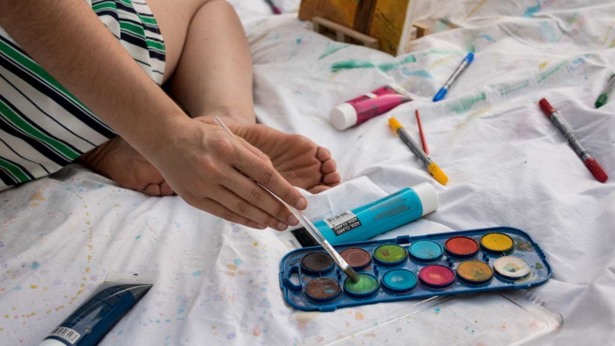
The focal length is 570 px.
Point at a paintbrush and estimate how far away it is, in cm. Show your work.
Position in the image: (306, 222)
Edge pixels: (214, 119), (358, 281)
Size in the image = √((358 − 214)² + (281 − 119)²) = 217 px
True size ≈ 15.4 cm
Depth = focal length × true size / size in the image = 570 × 15.4 / 217 = 40.5 cm
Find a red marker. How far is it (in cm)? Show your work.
Position in the image: (573, 142)
Edge pixels: (540, 99), (605, 181)
Size in the image = √((605 − 540)² + (181 − 99)²) = 105 px
True size ≈ 9.2 cm
Depth = focal length × true size / size in the image = 570 × 9.2 / 105 = 49.9 cm
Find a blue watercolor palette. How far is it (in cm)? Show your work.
Position in the image: (420, 270)
Edge pixels: (280, 285), (543, 254)
Size in the image = √((543 − 280)² + (285 − 254)²) = 265 px
True size ≈ 18.8 cm
Depth = focal length × true size / size in the image = 570 × 18.8 / 265 = 40.4 cm
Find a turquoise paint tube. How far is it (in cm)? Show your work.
Position in the image: (380, 215)
Edge pixels: (322, 235), (436, 195)
Size in the image = √((436 − 322)² + (235 − 195)²) = 121 px
True size ≈ 9.7 cm
Depth = focal length × true size / size in the image = 570 × 9.7 / 121 = 45.7 cm
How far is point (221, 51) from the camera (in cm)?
63.8
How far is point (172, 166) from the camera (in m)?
0.393
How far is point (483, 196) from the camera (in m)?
0.465
